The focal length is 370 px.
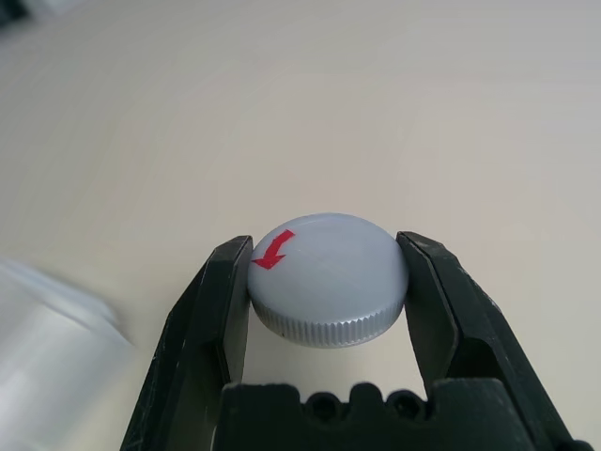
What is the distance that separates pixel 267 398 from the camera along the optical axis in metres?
0.062

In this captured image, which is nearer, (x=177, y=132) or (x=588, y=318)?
(x=588, y=318)

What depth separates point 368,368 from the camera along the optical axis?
0.199m

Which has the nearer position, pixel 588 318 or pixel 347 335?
pixel 347 335

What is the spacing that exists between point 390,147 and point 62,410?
0.287 meters

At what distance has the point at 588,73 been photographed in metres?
0.333

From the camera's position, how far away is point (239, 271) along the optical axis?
0.104 m

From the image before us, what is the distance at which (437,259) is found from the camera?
0.331 ft

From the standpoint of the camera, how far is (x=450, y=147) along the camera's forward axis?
0.296 meters

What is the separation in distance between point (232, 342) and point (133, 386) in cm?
15.4

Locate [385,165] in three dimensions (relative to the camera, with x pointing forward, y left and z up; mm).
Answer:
(294, -72, 48)

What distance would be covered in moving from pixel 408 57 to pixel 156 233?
326mm

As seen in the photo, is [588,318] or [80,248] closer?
[588,318]

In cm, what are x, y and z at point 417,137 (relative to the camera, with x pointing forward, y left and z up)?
(31.1, -10.3, 7.5)

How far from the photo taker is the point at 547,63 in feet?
1.165

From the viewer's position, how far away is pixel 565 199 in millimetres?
244

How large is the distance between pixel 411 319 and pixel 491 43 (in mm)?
411

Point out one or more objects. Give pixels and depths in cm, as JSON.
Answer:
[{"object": "flat grey cap", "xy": [328, 276], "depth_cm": 10.9}]
